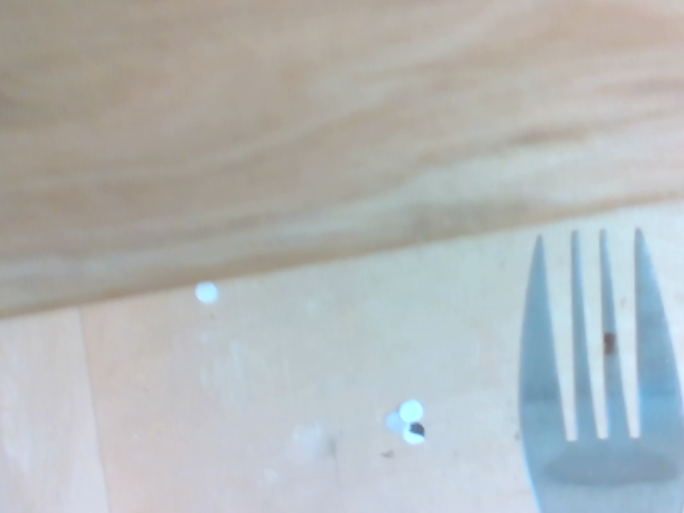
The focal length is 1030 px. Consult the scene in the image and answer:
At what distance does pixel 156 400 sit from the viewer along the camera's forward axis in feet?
1.299

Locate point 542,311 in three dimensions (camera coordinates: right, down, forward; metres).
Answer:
(0.076, 0.021, 0.389)

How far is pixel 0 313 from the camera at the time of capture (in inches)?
8.17

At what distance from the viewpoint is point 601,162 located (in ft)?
0.669

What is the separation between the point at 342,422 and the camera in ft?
1.286

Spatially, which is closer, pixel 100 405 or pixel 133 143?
pixel 133 143

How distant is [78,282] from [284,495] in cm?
20.5

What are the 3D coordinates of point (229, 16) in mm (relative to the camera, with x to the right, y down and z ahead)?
(-23, -49, 210)

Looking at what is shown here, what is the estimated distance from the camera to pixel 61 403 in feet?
1.196

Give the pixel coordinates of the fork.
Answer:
[605,493]

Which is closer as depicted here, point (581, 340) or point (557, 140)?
point (557, 140)

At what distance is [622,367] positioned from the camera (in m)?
0.387

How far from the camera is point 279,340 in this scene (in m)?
0.395

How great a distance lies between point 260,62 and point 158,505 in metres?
0.233

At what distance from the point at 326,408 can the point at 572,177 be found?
0.686ft

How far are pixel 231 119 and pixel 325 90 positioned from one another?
0.064 ft

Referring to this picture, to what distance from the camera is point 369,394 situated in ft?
1.286
